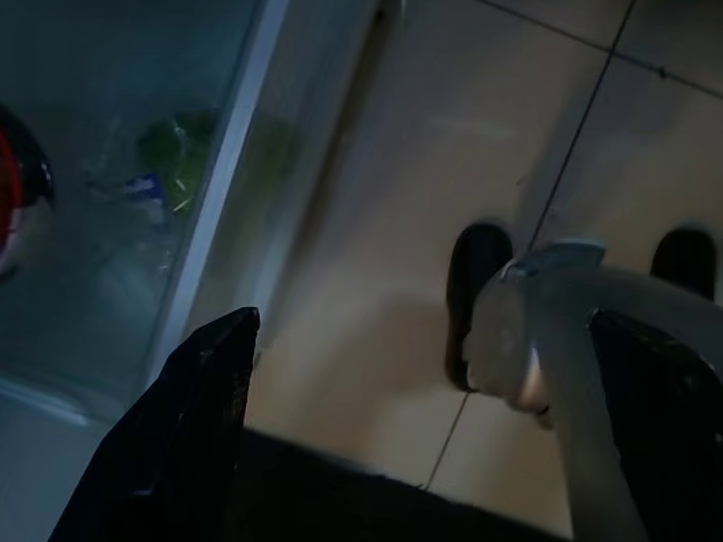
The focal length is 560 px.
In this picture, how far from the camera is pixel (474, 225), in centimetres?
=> 57.8
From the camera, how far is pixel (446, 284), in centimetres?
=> 60.0
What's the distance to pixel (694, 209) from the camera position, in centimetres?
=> 55.3
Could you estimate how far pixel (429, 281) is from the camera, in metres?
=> 0.599
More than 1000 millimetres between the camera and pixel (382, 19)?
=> No.
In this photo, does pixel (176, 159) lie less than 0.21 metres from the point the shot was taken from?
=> No.
